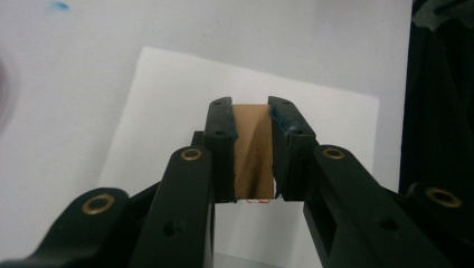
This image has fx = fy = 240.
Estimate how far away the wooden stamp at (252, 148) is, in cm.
9.9
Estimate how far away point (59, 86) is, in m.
0.144
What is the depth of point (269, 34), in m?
0.156
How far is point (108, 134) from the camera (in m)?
0.138
